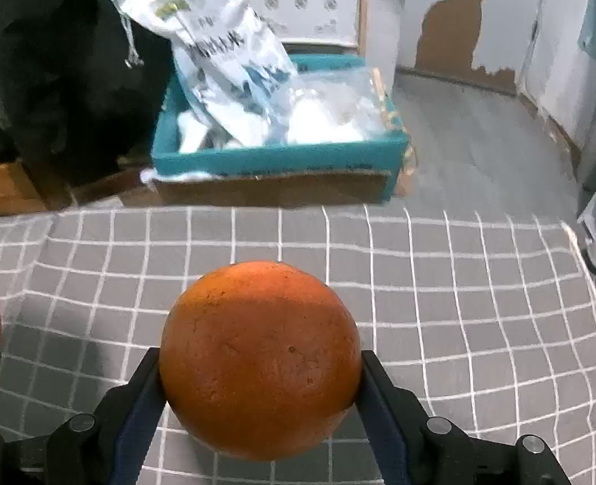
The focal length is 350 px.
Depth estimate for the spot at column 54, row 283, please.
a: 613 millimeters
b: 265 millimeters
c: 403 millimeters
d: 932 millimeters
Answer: b
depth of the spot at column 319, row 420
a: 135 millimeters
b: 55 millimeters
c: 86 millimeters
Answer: c
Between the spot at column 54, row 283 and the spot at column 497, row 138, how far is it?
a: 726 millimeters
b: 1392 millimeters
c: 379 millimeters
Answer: b
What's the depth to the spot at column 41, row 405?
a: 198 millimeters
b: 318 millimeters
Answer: a
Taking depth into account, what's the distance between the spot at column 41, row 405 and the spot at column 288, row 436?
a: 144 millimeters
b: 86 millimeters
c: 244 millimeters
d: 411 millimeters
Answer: c
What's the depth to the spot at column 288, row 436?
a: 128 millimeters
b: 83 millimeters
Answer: b
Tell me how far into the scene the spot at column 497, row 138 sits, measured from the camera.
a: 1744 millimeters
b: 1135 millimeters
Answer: b
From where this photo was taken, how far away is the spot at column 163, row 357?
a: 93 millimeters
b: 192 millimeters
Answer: a
